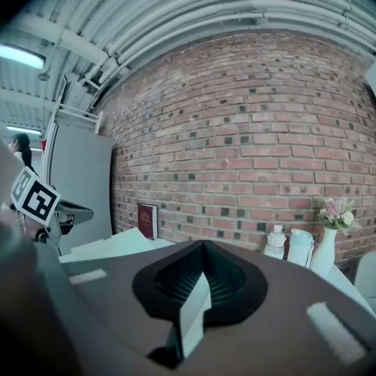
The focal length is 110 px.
Prompt: What is the depth value of the spot at [291, 98]? [centimetres] Round it. Just the number.
Response: 31

Prompt: Give me the direct distance from the spot at [297, 232] to the spot at [216, 103]. [centimetres] Round it. Just the number.
Response: 72

Prompt: How far off is the spot at [151, 192] from the spot at [174, 109]? [centimetres] Round it. Just the number.
Response: 57

Prompt: what is distance of the spot at [174, 109] to the camera
[centimetres] Round it. Just the number.
Response: 63

Prompt: Which one is less deep in the scene, the spot at [163, 175] or the spot at [297, 232]?
Response: spot at [297, 232]

Prompt: Is it the spot at [216, 103] or the spot at [151, 192] that's farther from the camera?
Response: spot at [151, 192]

